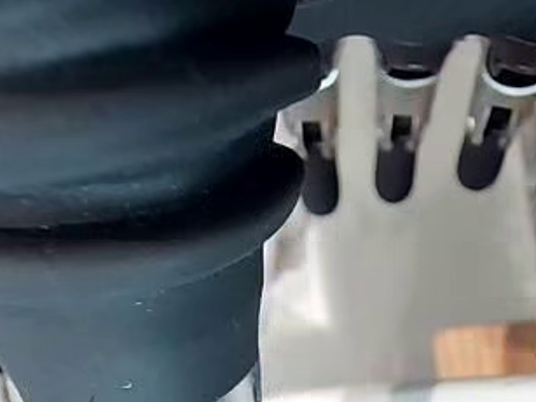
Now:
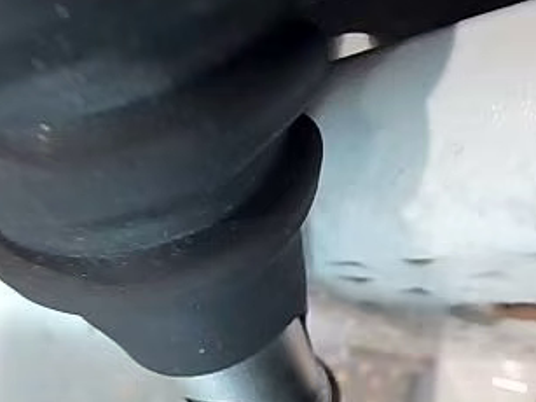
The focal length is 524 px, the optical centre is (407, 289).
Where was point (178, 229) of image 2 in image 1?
on the gripper
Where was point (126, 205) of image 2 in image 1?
on the gripper
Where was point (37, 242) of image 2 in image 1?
on the gripper
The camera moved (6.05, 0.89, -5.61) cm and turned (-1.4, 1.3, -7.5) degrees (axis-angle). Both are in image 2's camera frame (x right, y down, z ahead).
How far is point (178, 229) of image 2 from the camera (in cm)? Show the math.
Match in image 1: it moves with the camera, so can't triangulate
Depth by eye ≈ 5.6 cm
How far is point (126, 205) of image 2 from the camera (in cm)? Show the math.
Match in image 1: it moves with the camera, so can't triangulate
Depth by eye ≈ 5.4 cm
